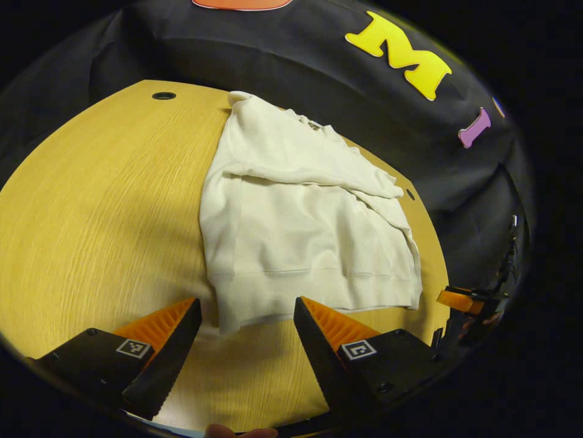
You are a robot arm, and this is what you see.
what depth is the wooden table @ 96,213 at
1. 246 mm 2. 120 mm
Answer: 2
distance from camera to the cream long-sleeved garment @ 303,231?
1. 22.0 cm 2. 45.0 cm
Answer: 1
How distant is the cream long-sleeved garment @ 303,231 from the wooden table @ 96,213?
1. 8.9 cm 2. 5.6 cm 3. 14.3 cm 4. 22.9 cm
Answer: 4
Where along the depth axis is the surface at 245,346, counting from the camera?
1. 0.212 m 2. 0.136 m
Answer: 2
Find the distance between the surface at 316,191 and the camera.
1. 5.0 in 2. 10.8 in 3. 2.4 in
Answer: 2
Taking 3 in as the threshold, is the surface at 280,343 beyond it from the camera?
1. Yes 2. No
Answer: 1
